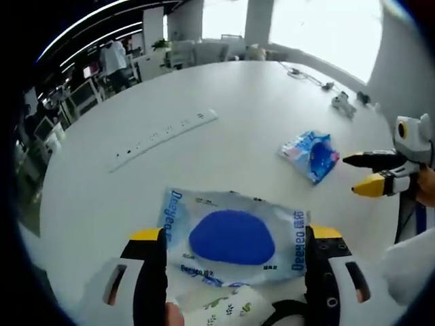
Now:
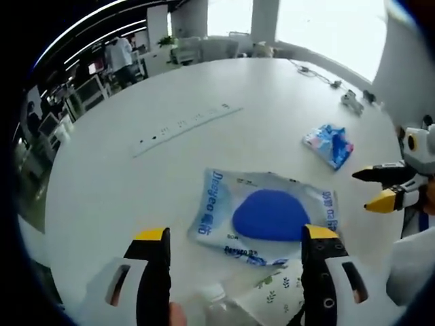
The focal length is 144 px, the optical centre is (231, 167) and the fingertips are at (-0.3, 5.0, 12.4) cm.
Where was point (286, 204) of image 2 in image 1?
[248, 226]
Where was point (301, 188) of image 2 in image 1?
[268, 208]
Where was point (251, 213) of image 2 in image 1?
[209, 234]
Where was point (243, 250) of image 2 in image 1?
[198, 270]
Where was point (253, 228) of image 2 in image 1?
[210, 249]
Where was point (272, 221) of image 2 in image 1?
[229, 243]
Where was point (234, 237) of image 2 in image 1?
[190, 257]
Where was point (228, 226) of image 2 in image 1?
[184, 246]
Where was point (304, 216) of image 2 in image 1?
[268, 239]
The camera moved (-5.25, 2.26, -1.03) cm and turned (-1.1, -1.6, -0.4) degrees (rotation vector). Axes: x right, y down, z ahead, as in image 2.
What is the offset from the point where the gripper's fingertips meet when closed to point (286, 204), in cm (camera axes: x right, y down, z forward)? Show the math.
Same point in image 1: (248, 226)
Lens distortion: too large to triangulate
Depth by eye ≈ 19.2 cm
Right of the camera ≈ 7.9 cm
Down from the camera ≈ 5.3 cm
From the fingertips = (right, down, depth) − fingertips = (7.9, 5.3, 19.2) − (-0.3, 5.0, 12.4) = (8.2, 0.3, 6.8) cm
Between the fingers? no
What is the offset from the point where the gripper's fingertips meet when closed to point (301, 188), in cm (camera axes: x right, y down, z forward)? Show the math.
Same point in image 1: (268, 208)
Lens distortion: too large to triangulate
Depth by eye ≈ 20.8 cm
Right of the camera ≈ 11.0 cm
Down from the camera ≈ 3.3 cm
From the fingertips = (right, down, depth) − fingertips = (11.0, 3.3, 20.8) − (-0.3, 5.0, 12.4) = (11.3, -1.7, 8.4) cm
Between the fingers? no
